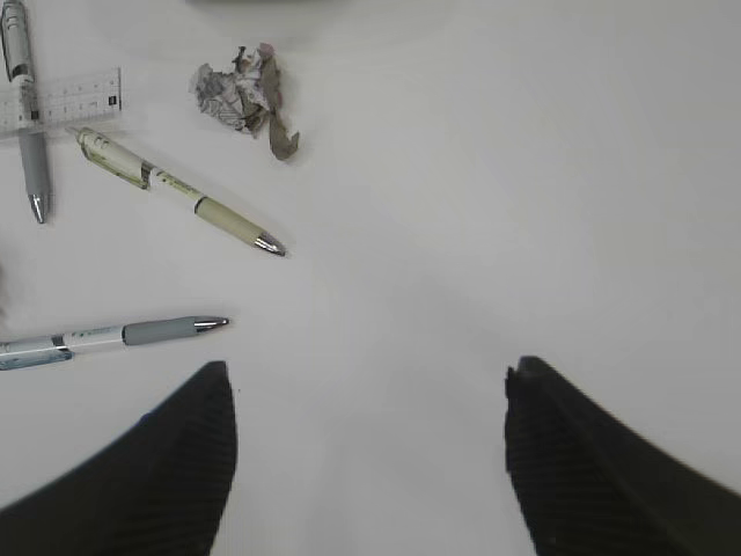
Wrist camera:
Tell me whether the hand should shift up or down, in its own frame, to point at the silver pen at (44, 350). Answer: down
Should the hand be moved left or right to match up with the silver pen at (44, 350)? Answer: left
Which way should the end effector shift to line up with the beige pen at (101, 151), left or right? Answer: left
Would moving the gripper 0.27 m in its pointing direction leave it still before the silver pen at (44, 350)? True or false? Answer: false
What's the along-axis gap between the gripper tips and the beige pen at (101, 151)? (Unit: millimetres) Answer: 222 mm
